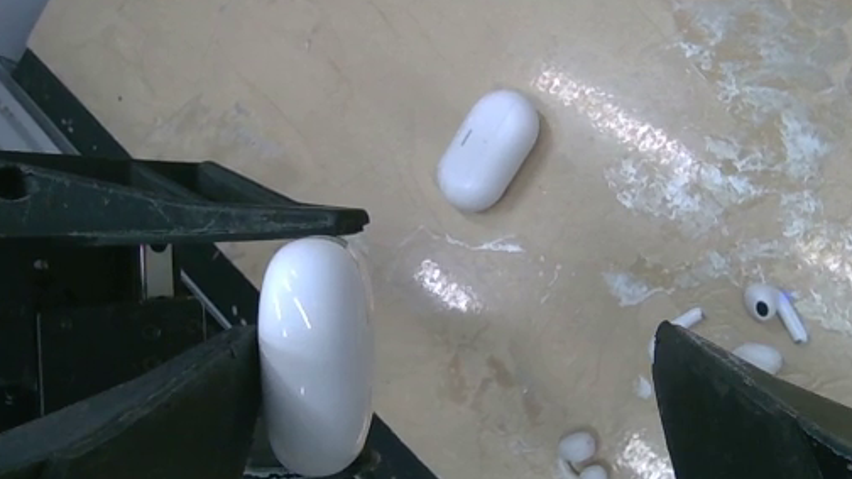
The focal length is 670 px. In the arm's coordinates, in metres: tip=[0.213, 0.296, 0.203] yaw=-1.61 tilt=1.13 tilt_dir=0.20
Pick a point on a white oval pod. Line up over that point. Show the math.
White oval pod: pixel (313, 325)
Where the gripper would land: (637, 368)
Offset right in the picture ≈ -0.020 m
Offset up in the picture ≈ 0.001 m
Picture right, in the arm's axes = (cos(yaw), sin(yaw)) = (cos(-1.61), sin(-1.61)) = (-0.039, -0.999)
Picture up, in the arm's axes = (-sin(yaw), cos(yaw)) = (0.999, -0.039)
Move = offset right · picture right + offset up · picture up = -0.020 · (-0.039, -0.999) + 0.001 · (0.999, -0.039) = (0.002, 0.020) m
New position = tip + move = (0.213, 0.296) + (0.002, 0.020) = (0.215, 0.316) m
Length of the move = √(0.002² + 0.020²) = 0.02010 m
Lined up before moving (within 0.02 m)? 0.02010 ≥ 0.02, so no
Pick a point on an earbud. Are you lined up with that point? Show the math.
Earbud: pixel (764, 303)
Where the gripper would land: (637, 368)
Offset right in the picture ≈ 0.058 m
Offset up in the picture ≈ 0.025 m
Picture right, in the arm's axes = (cos(yaw), sin(yaw)) = (cos(-1.61), sin(-1.61)) = (-0.039, -0.999)
Picture up, in the arm's axes = (-sin(yaw), cos(yaw)) = (0.999, -0.039)
Move = offset right · picture right + offset up · picture up = 0.058 · (-0.039, -0.999) + 0.025 · (0.999, -0.039) = (0.023, -0.059) m
New position = tip + move = (0.213, 0.296) + (0.023, -0.059) = (0.236, 0.237) m
Length of the move = √(0.023² + (-0.059)²) = 0.063 m
Lined up (within 0.02 m)? 0.063 ≥ 0.02, so no
